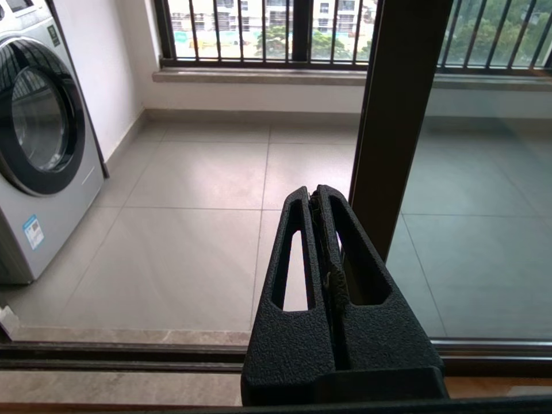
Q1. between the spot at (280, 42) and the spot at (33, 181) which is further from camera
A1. the spot at (280, 42)

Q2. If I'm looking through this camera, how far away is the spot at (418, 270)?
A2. 132 cm

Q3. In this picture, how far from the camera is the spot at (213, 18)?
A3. 196 cm

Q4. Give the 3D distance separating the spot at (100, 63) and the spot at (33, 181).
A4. 74 cm

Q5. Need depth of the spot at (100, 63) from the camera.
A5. 165 cm

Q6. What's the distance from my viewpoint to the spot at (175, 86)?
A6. 206 cm

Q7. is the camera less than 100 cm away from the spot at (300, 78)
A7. no

